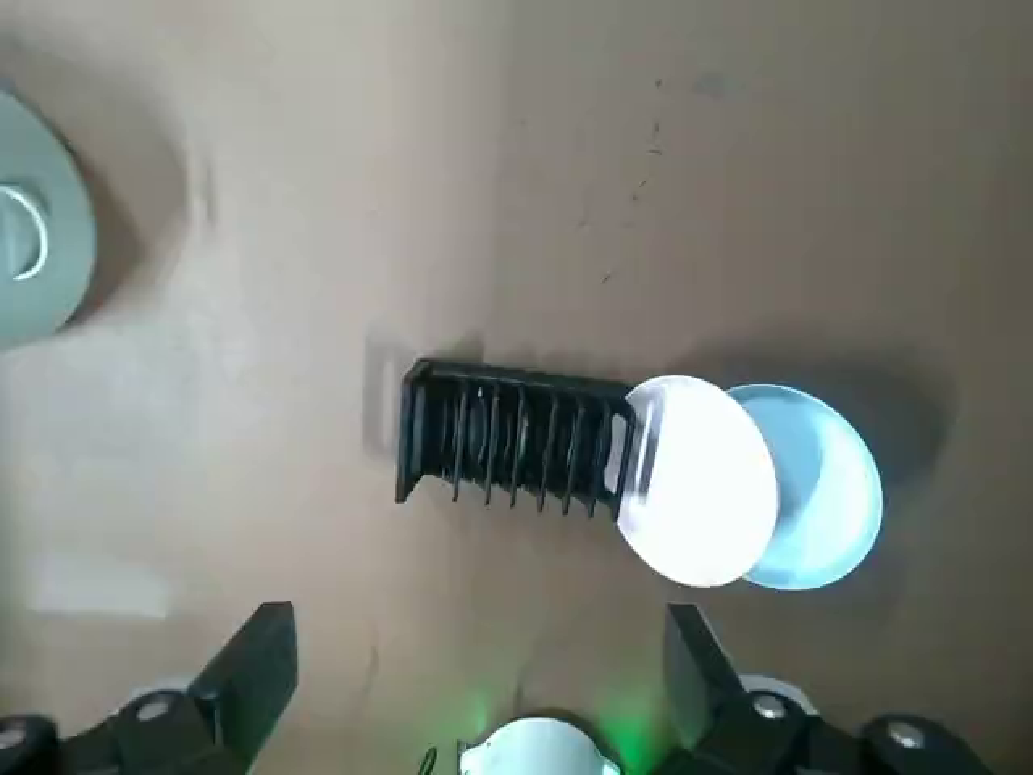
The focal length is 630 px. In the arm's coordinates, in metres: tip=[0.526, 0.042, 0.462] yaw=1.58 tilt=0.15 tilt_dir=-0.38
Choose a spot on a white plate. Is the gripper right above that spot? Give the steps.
White plate: at (698, 478)
Where the gripper would land: (538, 326)
Gap right in the picture ≈ 0.147 m
Gap up in the picture ≈ -0.130 m
Picture right, in the arm's axes = (cos(yaw), sin(yaw)) = (cos(1.58), sin(1.58)) = (-0.009, 1.000)
Picture up, in the arm's axes = (-sin(yaw), cos(yaw)) = (-1.000, -0.009)
Move = gap right × picture right + gap up × picture up = 0.147 × (-0.009, 1.000) + (-0.130) × (-1.000, -0.009) = (0.129, 0.148) m
Goal = tip + move = (0.526, 0.042) + (0.129, 0.148) = (0.655, 0.190) m
Distance to move = √(0.129² + 0.148²) = 0.196 m
Lined up (within 0.02 m)? 0.196 ≥ 0.02, so no
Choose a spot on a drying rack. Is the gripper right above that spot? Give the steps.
Drying rack: at (510, 436)
Where the gripper would land: (538, 326)
Gap right in the picture ≈ -0.026 m
Gap up in the picture ≈ -0.101 m
Picture right, in the arm's axes = (cos(yaw), sin(yaw)) = (cos(1.58), sin(1.58)) = (-0.009, 1.000)
Picture up, in the arm's axes = (-sin(yaw), cos(yaw)) = (-1.000, -0.009)
Move = gap right × picture right + gap up × picture up = -0.026 × (-0.009, 1.000) + (-0.101) × (-1.000, -0.009) = (0.101, -0.025) m
Goal = tip + move = (0.526, 0.042) + (0.101, -0.025) = (0.627, 0.017) m
Distance to move = √(0.101² + (-0.025)²) = 0.104 m
Lined up (within 0.02 m)? 0.104 ≥ 0.02, so no
